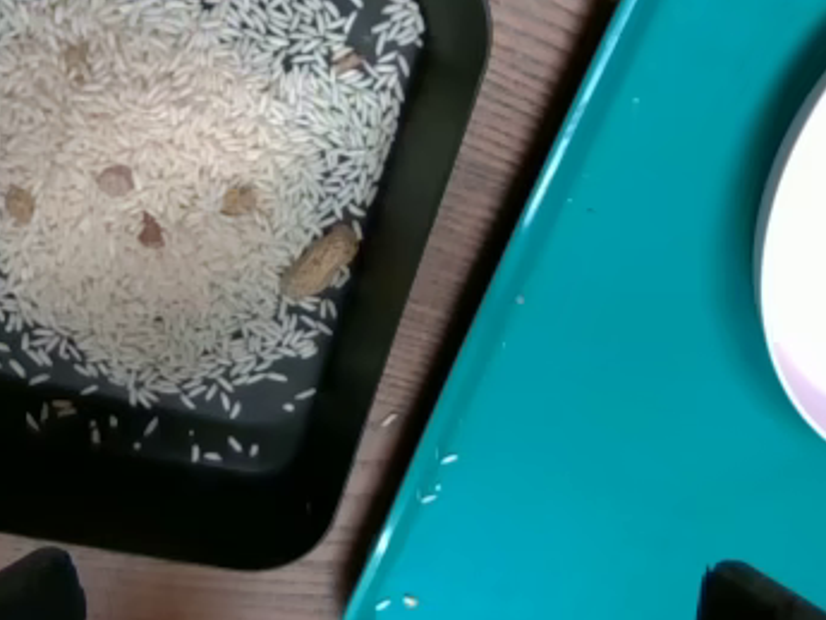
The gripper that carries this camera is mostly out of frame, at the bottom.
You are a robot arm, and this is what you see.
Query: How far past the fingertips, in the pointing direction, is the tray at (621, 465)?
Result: approx. 16.5 cm
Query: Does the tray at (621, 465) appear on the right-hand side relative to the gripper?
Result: yep
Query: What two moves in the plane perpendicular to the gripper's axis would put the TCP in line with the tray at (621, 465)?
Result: right 8.5 cm; down 10.5 cm
